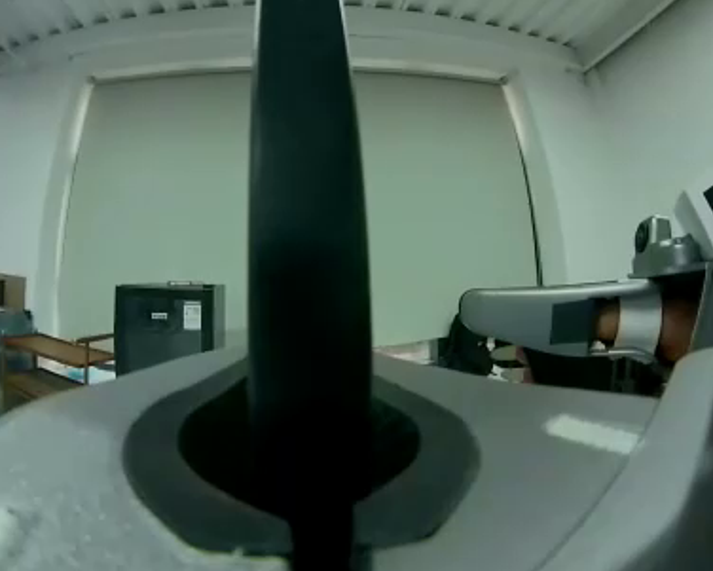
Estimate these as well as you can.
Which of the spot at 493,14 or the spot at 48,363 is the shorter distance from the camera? The closer one is the spot at 48,363.
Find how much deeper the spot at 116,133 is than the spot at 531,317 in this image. That's about 1.17 meters.
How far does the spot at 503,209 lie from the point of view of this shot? 2.10 meters.
